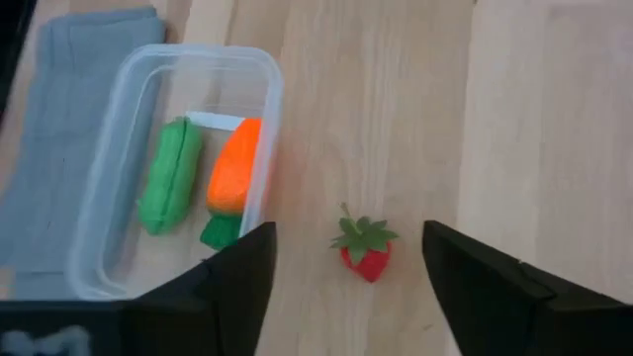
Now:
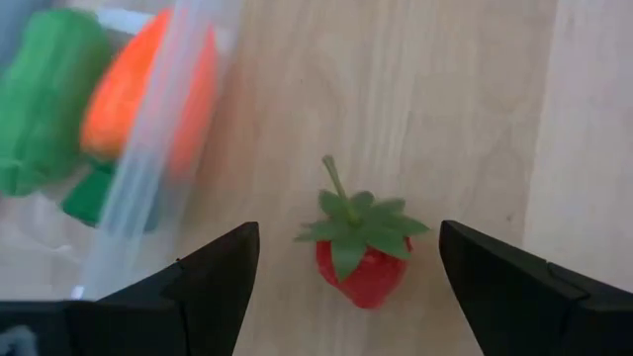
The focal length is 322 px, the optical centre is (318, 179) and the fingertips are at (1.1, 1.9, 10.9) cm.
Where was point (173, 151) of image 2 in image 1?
[262, 205]
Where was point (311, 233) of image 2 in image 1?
[337, 243]
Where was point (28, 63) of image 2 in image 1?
[163, 159]
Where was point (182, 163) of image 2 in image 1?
[264, 210]
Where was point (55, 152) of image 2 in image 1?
[182, 210]
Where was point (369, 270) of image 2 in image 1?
[369, 260]
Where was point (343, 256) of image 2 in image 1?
[355, 254]
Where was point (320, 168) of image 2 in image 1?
[339, 208]
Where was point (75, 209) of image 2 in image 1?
[209, 240]
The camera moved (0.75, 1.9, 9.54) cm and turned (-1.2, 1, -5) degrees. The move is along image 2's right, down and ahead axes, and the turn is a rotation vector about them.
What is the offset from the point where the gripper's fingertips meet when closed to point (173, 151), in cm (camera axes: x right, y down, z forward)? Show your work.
Same point in image 1: (262, 205)
Lens distortion: small
Corrected for the turn = (262, 205) rotated by (1.2, -1, 5) degrees = (255, 193)
Parallax in x = 255 − 173 = 82 px
Pixels from centre = 255 − 318 = -63 px
Depth = (focal length × move right − pixels from centre × move ahead) / parallax = (322 × 0.75 − (-63) × 9.54) / 82 = (241.5 − (-601.02)) / 82 = 842.52 / 82 = 10.3 cm
Right of the camera = (x − centre x) × depth / focal length = (173 − 318) × 10.3 / 322 = -4.6 cm
Down from the camera = (y − centre y) × depth / focal length = (151 − 179) × 10.3 / 322 = -0.9 cm
From the fingertips = (right, down, depth) − fingertips = (-4.6, -0.9, 10.3) − (1.1, 1.9, 10.9) = (-5.7, -2.8, -0.6) cm
Would the fingertips close on that exact spot? no
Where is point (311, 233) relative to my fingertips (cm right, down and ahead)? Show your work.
Same point in image 1: (337, 243)
Lens distortion: small, but the shift is too small to rely on once the turn is undone
Estimated depth ≈ 10.2 cm
Right of the camera = (x − centre x) × depth / focal length = (311 − 318) × 10.2 / 322 = -0.2 cm
Down from the camera = (y − centre y) × depth / focal length = (233 − 179) × 10.2 / 322 = 1.7 cm
From the fingertips = (right, down, depth) − fingertips = (-0.2, 1.7, 10.2) − (1.1, 1.9, 10.9) = (-1.3, -0.2, -0.7) cm
Would the fingertips close on that exact spot? yes
